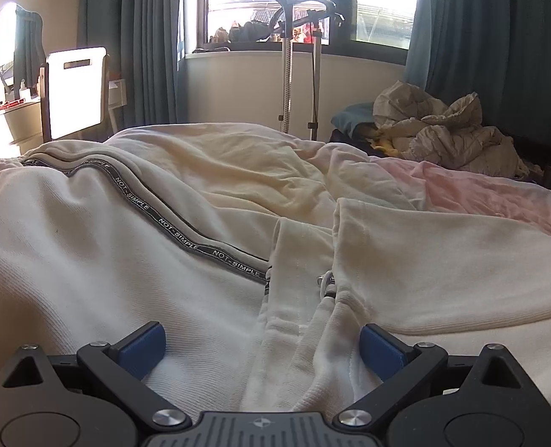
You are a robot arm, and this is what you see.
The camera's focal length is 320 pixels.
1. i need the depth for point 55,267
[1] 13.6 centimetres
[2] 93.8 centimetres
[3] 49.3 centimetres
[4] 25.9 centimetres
1
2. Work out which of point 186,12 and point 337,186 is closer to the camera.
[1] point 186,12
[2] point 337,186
2
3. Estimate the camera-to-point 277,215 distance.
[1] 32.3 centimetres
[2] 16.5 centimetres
1
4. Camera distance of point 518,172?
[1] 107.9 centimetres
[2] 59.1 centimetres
1
